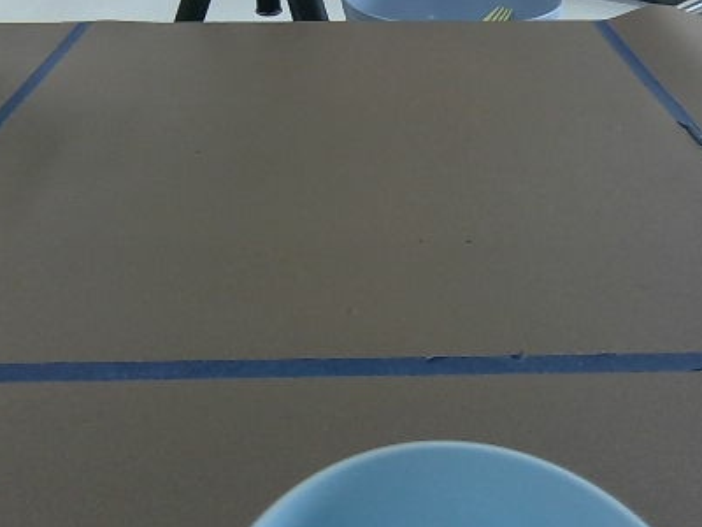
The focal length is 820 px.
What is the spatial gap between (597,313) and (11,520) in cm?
21.7

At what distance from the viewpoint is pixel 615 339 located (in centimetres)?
30.8

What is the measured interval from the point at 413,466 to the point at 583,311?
16.2cm

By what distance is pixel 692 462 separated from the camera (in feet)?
0.849

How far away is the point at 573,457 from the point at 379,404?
2.58 inches

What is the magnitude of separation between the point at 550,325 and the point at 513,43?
330 millimetres

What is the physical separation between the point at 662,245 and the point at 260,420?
19.9cm

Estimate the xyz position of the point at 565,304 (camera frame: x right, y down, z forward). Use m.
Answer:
(0.086, 0.017, 0.327)

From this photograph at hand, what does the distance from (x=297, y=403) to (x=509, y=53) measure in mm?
366

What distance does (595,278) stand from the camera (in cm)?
34.2

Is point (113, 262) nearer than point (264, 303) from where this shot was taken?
No

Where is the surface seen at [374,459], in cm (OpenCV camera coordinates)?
(0.5, 4.3, 18.4)

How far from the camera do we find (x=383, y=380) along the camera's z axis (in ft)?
0.960

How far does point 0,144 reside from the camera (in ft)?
1.486

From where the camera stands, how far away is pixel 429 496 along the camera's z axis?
184 millimetres

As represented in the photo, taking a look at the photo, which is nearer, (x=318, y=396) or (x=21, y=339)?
(x=318, y=396)

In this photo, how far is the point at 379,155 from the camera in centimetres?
43.8

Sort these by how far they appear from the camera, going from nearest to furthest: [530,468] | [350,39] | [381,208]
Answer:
[530,468] < [381,208] < [350,39]

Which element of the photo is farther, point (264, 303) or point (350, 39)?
point (350, 39)

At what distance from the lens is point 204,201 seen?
1.309ft

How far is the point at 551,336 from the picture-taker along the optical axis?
0.311m

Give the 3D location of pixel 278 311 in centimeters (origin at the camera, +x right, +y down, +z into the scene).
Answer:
(-2.9, 1.9, 32.6)

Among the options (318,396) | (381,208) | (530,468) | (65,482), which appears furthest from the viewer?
(381,208)
